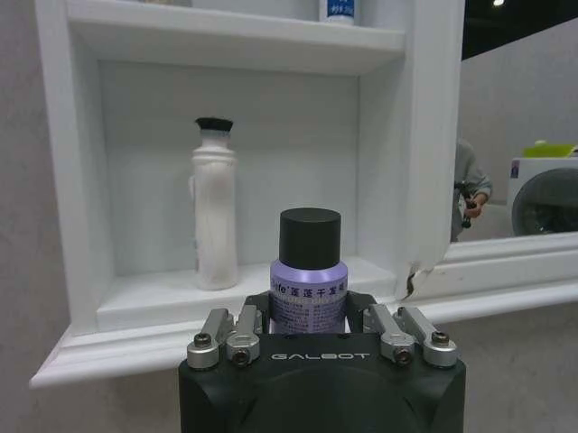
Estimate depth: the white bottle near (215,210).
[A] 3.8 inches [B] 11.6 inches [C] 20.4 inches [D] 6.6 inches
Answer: [B] 11.6 inches
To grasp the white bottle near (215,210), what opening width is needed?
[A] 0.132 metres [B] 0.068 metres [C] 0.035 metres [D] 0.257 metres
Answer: [C] 0.035 metres
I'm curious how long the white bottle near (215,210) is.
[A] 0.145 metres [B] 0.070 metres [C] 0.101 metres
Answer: [A] 0.145 metres
